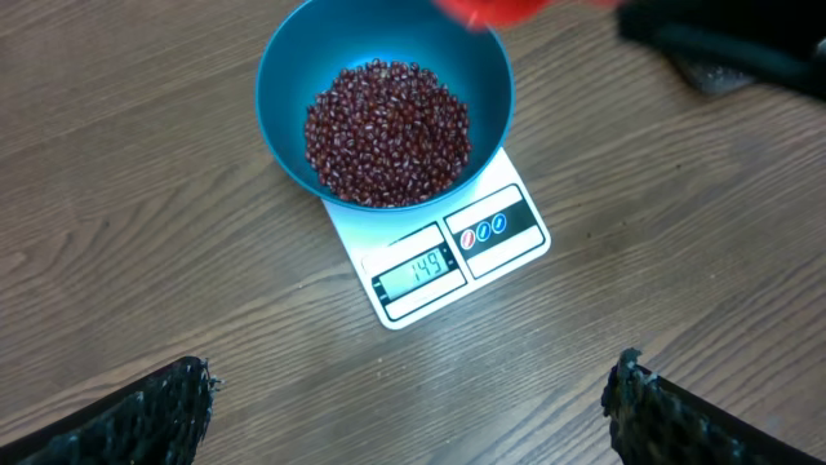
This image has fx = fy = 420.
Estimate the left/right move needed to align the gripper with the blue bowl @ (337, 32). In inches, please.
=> left 2
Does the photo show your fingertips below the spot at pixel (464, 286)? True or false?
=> true
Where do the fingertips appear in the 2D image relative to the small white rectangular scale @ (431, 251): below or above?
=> below
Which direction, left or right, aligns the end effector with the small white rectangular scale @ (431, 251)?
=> right
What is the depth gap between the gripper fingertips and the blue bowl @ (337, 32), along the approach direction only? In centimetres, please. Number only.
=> 28
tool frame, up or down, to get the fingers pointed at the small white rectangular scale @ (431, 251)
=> down
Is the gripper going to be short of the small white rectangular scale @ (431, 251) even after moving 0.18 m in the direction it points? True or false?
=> true
